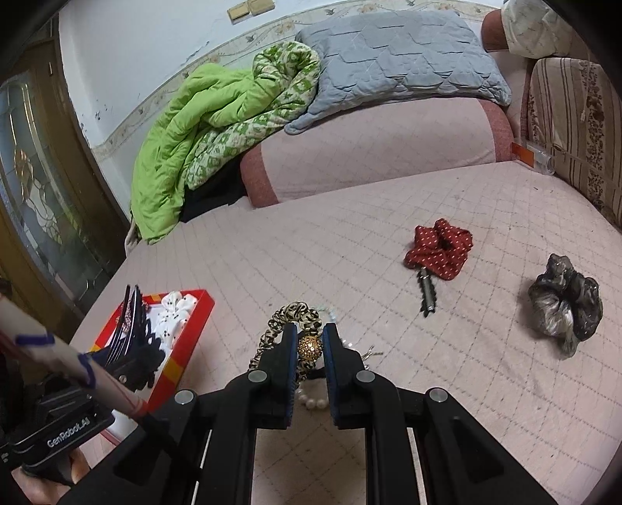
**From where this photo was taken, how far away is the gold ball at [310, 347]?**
5 in

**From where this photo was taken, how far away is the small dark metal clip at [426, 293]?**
10 in

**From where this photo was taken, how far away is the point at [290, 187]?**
24 in

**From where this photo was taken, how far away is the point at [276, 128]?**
22 in

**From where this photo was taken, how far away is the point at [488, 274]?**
9 in

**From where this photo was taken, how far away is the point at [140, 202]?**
26 in

